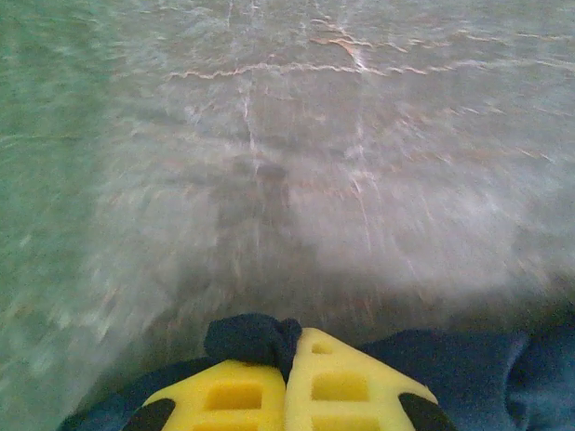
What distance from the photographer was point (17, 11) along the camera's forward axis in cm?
12.3

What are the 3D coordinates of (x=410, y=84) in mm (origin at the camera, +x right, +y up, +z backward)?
(47, 50, -139)

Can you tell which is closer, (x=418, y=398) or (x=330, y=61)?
(x=418, y=398)

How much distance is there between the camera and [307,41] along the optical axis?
134 millimetres

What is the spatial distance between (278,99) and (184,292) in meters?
0.08

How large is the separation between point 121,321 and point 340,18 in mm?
138

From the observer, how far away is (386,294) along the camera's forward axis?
0.471 ft

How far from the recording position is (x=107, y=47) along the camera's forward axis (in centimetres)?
12.7

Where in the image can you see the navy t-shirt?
(255,335)

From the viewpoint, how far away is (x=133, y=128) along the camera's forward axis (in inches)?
5.10

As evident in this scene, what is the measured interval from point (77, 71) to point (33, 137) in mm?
28

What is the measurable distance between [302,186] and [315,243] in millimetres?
22

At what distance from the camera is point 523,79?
14.4 cm

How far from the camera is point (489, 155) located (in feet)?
0.47

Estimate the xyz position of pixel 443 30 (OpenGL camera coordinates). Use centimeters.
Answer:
(5.9, 7.1, -13.9)

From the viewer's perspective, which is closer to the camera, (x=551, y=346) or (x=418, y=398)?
(x=418, y=398)

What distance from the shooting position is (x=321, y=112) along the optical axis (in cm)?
13.6

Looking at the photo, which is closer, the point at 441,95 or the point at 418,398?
the point at 418,398
